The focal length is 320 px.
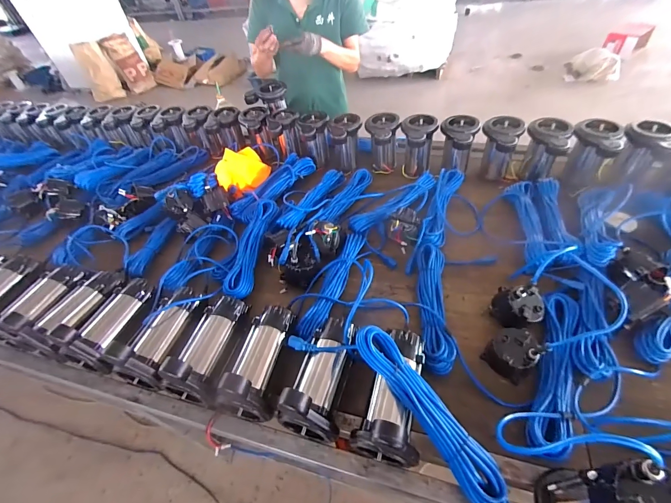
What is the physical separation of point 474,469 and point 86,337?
84.2 cm

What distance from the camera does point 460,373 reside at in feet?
2.277

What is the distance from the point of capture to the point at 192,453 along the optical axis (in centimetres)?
140.3

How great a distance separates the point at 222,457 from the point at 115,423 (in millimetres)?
482

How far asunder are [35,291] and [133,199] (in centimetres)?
40.9

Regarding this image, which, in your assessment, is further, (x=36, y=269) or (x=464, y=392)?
(x=36, y=269)

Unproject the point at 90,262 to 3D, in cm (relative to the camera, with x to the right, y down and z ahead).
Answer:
(-78.7, 3.5, 104.3)

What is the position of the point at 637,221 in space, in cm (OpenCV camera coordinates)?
(85.5, -8.5, 91.8)

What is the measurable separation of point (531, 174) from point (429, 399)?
33.43 inches

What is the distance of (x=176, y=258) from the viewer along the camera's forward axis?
1.031 meters

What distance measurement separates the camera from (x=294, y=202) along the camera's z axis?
1.049 m

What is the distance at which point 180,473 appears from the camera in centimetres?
135.1

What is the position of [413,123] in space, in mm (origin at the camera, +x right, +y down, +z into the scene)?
(259, -425, 1075)

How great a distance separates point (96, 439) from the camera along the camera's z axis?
130.7cm

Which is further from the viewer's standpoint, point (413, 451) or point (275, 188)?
point (275, 188)

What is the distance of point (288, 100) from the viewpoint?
1.427 meters

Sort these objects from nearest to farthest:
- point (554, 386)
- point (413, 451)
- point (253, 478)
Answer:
point (413, 451) → point (554, 386) → point (253, 478)

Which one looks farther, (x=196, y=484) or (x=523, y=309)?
(x=196, y=484)

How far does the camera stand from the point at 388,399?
615 mm

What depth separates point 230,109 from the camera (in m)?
1.260

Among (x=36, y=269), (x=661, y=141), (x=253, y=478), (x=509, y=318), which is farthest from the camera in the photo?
(x=253, y=478)

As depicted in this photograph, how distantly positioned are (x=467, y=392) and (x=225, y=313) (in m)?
0.566

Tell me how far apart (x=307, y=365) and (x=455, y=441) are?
0.304 meters
